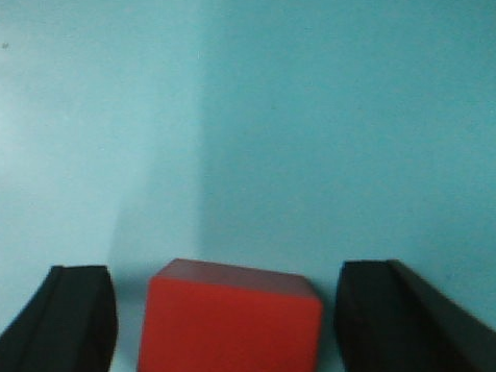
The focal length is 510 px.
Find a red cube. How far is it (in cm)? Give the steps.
Position in the image: (226, 353)
Opposite edges: (141, 340), (317, 361)
Apparent size = sqrt((317 - 141)^2 + (361 - 340)^2) = 177 px
True size: about 3.6 cm
Distance from the camera = focal length * true size / apparent size = 510 * 3.6 / 177 = 10.4 cm
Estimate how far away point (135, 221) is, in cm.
14.1
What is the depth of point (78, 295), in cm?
10.1
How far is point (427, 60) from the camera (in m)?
0.14
